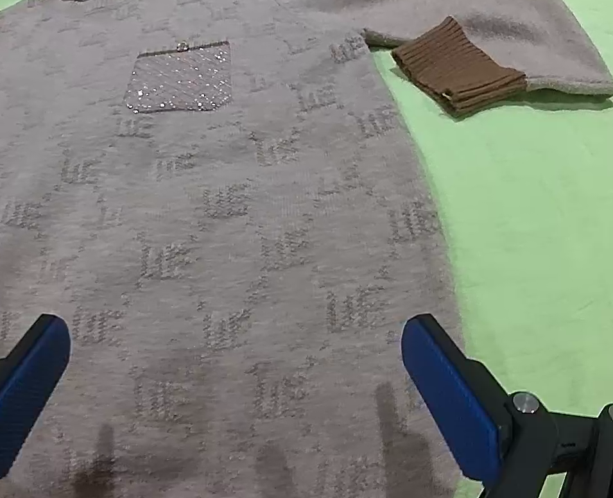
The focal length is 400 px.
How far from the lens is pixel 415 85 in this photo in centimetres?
24.4

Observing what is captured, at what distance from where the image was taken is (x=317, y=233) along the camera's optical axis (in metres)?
0.193

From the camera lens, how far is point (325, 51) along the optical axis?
26.3 centimetres

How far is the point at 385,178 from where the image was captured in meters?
0.200

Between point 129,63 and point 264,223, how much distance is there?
19.7 cm

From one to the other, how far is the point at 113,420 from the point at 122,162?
6.25 inches

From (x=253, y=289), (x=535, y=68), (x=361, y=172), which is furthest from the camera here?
(x=535, y=68)

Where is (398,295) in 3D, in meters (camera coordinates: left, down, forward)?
(-0.040, 0.020, 0.167)

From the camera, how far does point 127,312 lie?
0.178 metres

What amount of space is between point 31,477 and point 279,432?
0.399 feet

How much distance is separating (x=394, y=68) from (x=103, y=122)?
21.1 centimetres

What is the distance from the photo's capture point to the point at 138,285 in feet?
0.610

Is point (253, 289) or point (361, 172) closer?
point (253, 289)

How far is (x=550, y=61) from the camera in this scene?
0.774 ft

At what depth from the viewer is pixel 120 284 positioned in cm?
18.5

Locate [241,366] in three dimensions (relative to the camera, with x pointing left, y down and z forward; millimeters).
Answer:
(27, 52, 165)

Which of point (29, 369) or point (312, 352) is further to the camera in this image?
point (312, 352)

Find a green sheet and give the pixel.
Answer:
(592,262)
